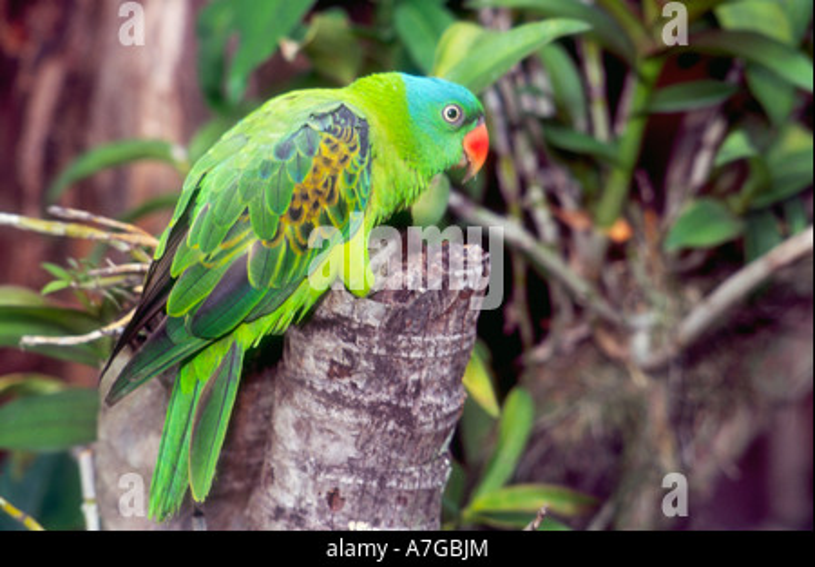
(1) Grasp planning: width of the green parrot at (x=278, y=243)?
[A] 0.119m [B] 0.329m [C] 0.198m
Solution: A
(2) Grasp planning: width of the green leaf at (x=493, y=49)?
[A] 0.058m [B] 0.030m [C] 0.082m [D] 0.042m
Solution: B
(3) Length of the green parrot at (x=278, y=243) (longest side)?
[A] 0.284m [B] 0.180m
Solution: A
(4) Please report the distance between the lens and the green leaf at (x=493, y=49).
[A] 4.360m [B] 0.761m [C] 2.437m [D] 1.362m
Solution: B
